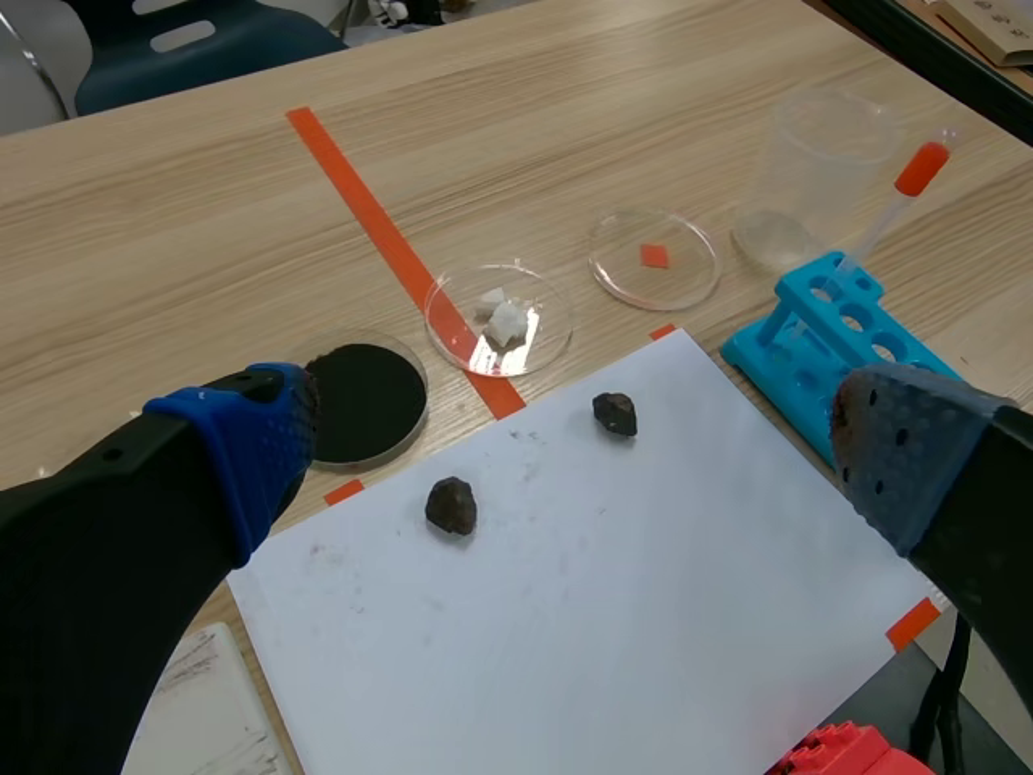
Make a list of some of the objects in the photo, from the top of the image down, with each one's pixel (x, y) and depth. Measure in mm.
dark blue chair: [250, 36]; 1059 mm
clear plastic beaker: [825, 147]; 424 mm
red plastic part: [932, 157]; 271 mm
dropper with red bulb: [930, 159]; 271 mm
orange paper square: [652, 255]; 444 mm
clear petri dish: [644, 259]; 442 mm
white chunk: [485, 307]; 397 mm
clear petri dish: [452, 320]; 399 mm
blue test tube rack: [825, 323]; 324 mm
white chunk: [507, 323]; 385 mm
petri dish with black powder: [372, 389]; 364 mm
dark brown rock: [615, 412]; 351 mm
dark brown rock: [451, 504]; 315 mm
white paper sheet: [628, 570]; 320 mm

